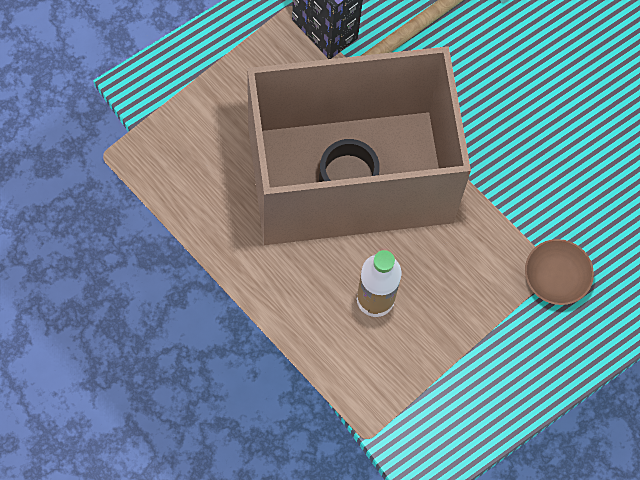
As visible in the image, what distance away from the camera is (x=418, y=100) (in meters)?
2.56

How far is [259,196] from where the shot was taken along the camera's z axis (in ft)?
8.12

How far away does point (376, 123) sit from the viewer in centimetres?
259.7

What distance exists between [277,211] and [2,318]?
1.07 meters

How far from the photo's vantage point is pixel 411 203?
243.6 centimetres

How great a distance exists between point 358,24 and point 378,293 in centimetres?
47.6

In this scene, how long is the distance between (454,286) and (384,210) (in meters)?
0.17

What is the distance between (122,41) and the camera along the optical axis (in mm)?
3483

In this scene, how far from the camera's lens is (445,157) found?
2496mm

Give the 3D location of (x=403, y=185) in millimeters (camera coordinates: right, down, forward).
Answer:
(121, -79, 2359)

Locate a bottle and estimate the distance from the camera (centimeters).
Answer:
[378,284], 236.1 centimeters

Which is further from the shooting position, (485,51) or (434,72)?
(485,51)

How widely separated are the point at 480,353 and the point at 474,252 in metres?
0.16

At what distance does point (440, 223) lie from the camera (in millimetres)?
2540

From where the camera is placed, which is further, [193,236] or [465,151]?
[193,236]

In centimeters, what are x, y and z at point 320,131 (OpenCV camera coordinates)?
(0.1, -17.3, 258.9)

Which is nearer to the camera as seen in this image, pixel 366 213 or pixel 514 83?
pixel 366 213

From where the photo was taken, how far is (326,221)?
2.46 metres
